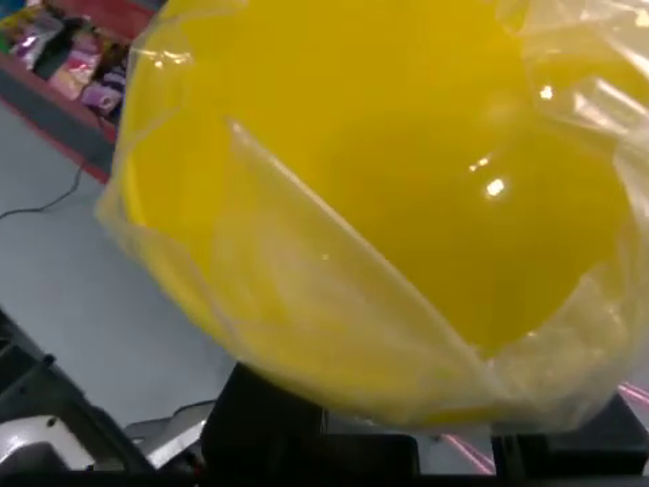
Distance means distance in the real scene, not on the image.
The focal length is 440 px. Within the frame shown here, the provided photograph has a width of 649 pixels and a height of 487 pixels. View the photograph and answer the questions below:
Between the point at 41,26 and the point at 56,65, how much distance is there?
0.101 metres

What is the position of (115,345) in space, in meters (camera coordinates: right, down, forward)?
(-0.605, 0.298, 1.350)

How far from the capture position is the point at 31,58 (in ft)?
3.666

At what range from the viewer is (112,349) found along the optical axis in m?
1.348

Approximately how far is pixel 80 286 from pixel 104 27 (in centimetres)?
78.0

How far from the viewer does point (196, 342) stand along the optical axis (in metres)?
1.285

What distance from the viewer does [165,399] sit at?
1249mm

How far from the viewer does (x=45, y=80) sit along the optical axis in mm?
1109

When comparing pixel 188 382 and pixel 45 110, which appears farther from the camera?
pixel 45 110

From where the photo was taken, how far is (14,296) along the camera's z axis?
1503mm

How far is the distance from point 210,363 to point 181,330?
132 mm

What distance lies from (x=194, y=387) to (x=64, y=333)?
1.550 ft

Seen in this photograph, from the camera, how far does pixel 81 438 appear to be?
0.418 metres

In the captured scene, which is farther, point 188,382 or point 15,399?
point 188,382

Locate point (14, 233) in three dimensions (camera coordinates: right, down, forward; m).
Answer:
(-1.054, -0.034, 1.610)

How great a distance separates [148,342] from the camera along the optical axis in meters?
1.328

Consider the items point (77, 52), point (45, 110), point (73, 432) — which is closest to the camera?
point (73, 432)

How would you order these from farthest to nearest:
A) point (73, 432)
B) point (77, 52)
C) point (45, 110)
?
point (45, 110), point (77, 52), point (73, 432)

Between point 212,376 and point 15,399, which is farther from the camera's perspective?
point 212,376

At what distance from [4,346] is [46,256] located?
1.231 m

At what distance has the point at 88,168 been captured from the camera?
5.030 ft

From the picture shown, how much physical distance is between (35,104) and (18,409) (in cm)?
160.7

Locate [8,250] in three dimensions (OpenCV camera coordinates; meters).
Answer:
(-1.055, 0.025, 1.586)
